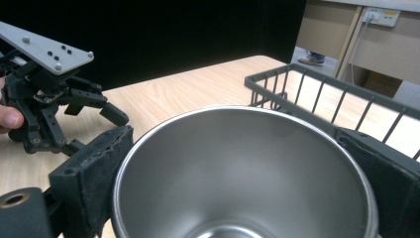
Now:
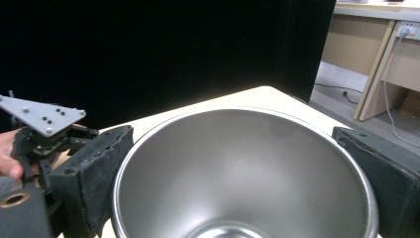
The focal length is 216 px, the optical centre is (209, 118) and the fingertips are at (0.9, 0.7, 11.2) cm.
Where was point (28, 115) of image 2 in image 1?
[29, 46]
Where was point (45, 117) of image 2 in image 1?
[50, 52]
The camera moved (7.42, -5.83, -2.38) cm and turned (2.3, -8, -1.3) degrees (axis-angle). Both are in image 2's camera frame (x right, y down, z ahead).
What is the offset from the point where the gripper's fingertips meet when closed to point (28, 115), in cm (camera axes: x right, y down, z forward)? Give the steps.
Match in image 1: (29, 46)
Lens distortion: small
With the camera's turn undone = (29, 46) rotated by (-2.3, 8, 1.3) degrees = (78, 59)
Shift in y = 59 − 115 = -56 px
Pixels from centre = 59 − 118 = -59 px
Depth = (focal length × move down − pixels from centre × move ahead) ÷ shift = (216 × (-5.83) − (-59) × (-2.38)) ÷ (-56) = (-1259.28 − 140.42) ÷ (-56) = -1399.7 ÷ (-56) = 25.0 cm
Right of the camera ≈ -21.2 cm
Down from the camera ≈ -0.4 cm
Offset = (right, down, depth) − fingertips = (-21.2, -0.4, 25.0) − (0.9, 0.7, 11.2) = (-22.1, -1.1, 13.8) cm
If I closed now, would that point be between the fingertips? no
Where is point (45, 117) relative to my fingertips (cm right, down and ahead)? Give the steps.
Match in image 1: (50, 52)
Lens distortion: small
With the camera's turn undone = (50, 52) rotated by (-2.3, 8, 1.3) degrees = (95, 64)
Shift in y = 64 − 117 = -53 px
Pixels from centre = 64 − 118 = -54 px
Depth = (focal length × move down − pixels from centre × move ahead) ÷ shift = (216 × (-5.83) − (-54) × (-2.38)) ÷ (-53) = (-1259.28 − 128.52) ÷ (-53) = -1387.8 ÷ (-53) = 26.2 cm
Right of the camera ≈ -20.2 cm
Down from the camera ≈ -0.2 cm
Offset = (right, down, depth) − fingertips = (-20.2, -0.2, 26.2) − (0.9, 0.7, 11.2) = (-21.1, -0.9, 15.0) cm
If I closed now, would that point be between the fingertips? no
